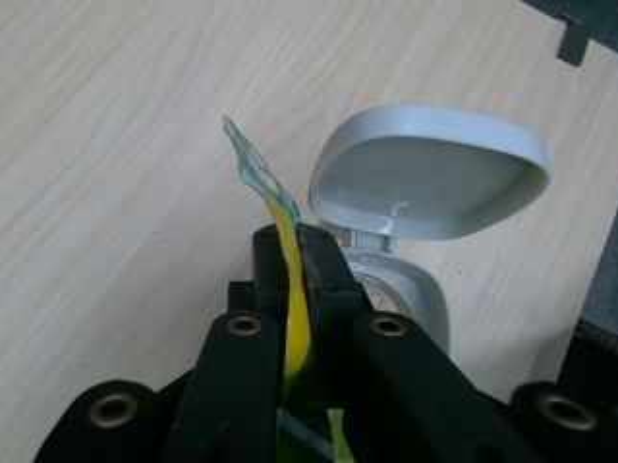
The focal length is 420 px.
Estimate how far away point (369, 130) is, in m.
0.125
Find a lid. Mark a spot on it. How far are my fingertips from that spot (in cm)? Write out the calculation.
Where the fingertips would meet: pixel (289, 259), depth ≈ 11.4 cm
Lid: pixel (427, 170), depth ≈ 15.1 cm
Ahead = object depth − fingertip depth = 15.1 − 11.4 = 3.7 cm
Right of the fingertips ≈ 5.3 cm
Down from the fingertips ≈ -2.9 cm
Total distance = √(ahead² + right² + down²) = √(3.7² + 5.3² + (-2.9)²) = 7.1 cm
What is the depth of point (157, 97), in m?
0.318
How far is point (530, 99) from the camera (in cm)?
34.7
